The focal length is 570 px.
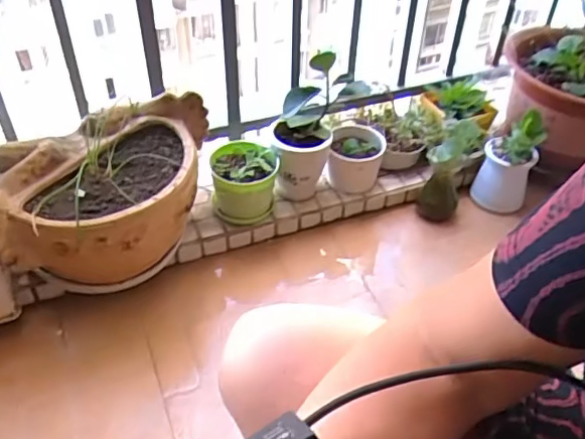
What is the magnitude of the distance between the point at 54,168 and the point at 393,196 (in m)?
0.68

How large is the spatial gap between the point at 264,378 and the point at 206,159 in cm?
74.7

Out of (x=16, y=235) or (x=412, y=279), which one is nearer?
(x=16, y=235)

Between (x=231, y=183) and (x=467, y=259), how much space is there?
51.6 cm

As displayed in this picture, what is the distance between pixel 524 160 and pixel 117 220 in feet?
2.63

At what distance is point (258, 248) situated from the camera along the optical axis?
112.4 cm

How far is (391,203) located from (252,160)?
1.110 ft

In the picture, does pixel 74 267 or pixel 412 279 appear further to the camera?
pixel 412 279

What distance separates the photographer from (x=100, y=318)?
97.8cm

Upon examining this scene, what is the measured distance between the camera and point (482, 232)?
1.18 m

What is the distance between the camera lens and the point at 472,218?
46.97 inches

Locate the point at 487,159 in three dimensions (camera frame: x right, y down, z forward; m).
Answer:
(0.420, -0.129, 1.213)

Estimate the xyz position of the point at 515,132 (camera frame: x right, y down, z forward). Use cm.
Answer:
(44.8, -17.5, 113.5)

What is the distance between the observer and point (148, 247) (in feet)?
2.89

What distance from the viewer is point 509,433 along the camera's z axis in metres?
0.38

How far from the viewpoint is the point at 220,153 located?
1.08 metres

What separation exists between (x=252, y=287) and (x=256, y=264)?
49 mm

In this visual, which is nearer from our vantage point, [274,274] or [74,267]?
[74,267]

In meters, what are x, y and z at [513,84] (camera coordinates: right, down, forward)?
(0.477, -0.293, 1.219)

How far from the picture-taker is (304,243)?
1163mm

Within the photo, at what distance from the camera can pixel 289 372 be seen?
39.3cm
